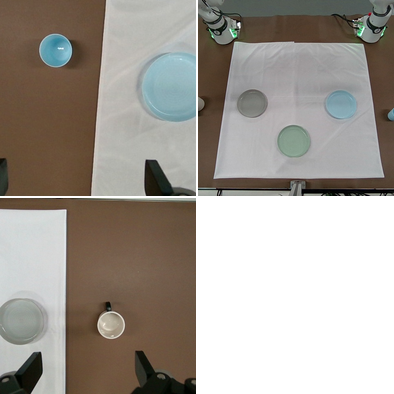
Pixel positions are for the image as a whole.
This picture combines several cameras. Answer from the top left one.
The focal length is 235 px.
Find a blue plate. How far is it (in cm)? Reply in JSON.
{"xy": [177, 86], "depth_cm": 61.6}
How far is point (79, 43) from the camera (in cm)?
61.8
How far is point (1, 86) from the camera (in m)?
0.64
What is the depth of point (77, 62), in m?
0.62
